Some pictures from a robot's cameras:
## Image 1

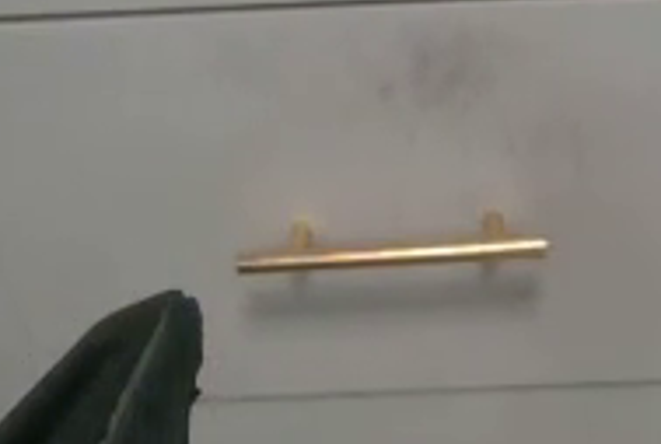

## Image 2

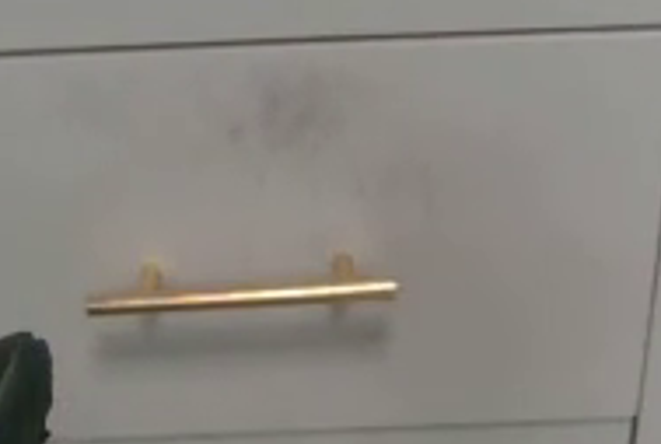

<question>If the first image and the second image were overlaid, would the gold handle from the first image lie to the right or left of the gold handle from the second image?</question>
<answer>right</answer>
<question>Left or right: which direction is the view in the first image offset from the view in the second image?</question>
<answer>left</answer>
